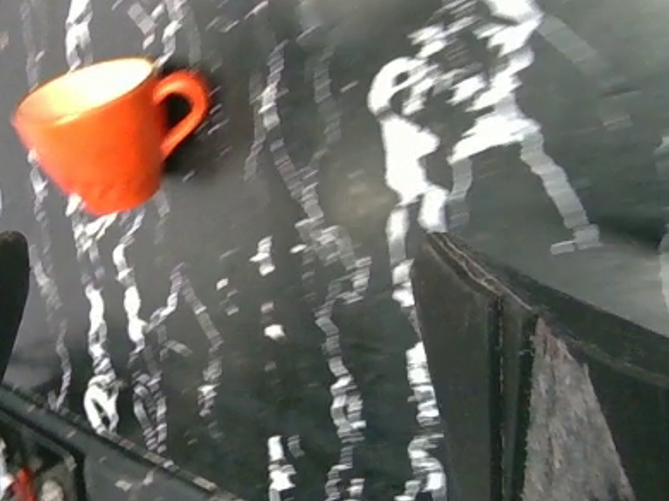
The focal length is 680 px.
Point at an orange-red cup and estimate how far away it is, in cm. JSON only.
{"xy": [93, 126], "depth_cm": 27.5}
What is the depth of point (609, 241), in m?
0.207
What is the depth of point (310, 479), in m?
0.301
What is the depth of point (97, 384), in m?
0.396
